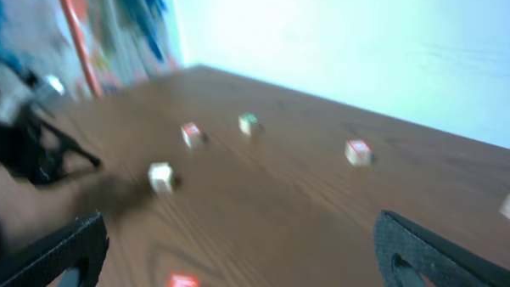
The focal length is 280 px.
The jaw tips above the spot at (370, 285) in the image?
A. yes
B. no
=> A
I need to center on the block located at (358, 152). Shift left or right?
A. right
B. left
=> A
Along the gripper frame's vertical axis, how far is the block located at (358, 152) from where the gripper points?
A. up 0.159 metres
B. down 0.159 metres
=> B
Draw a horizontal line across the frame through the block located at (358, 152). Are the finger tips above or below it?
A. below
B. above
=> A
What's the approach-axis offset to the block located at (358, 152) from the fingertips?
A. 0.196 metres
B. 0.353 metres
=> B
